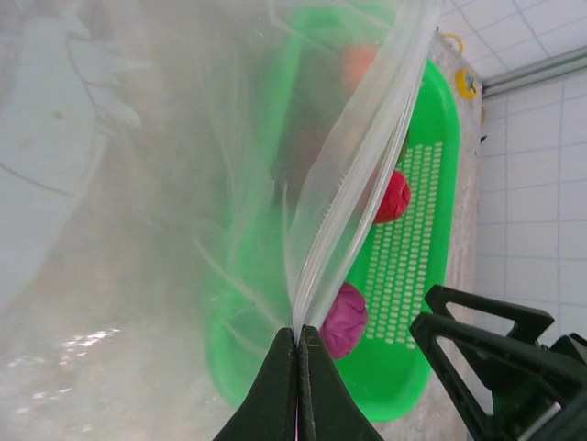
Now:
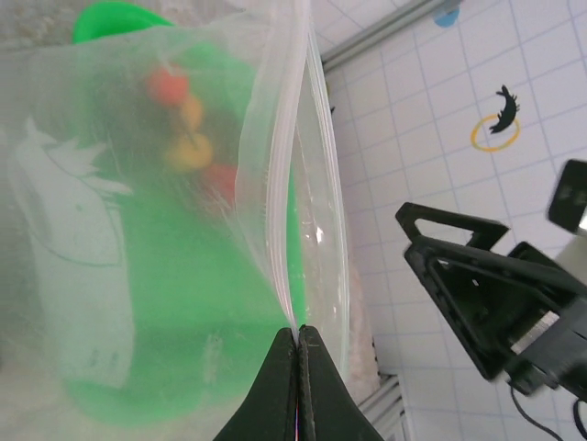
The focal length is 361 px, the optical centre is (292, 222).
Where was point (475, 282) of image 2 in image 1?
moved
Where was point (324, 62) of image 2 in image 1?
[487, 85]
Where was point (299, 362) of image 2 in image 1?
on the gripper
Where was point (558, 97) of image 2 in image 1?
out of view
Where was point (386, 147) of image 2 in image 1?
[540, 193]
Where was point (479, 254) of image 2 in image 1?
moved
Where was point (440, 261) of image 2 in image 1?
moved
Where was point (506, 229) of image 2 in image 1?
moved
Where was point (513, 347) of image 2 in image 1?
moved
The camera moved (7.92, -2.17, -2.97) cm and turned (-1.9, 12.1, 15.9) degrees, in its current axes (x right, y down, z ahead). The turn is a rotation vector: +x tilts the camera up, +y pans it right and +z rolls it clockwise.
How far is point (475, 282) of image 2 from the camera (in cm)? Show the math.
In image 1: it moved, so can't triangulate
Depth by eye ~ 19.9 cm
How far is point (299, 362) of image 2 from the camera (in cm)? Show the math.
In image 1: it moves with the camera, so can't triangulate
Depth by eye ~ 7.5 cm
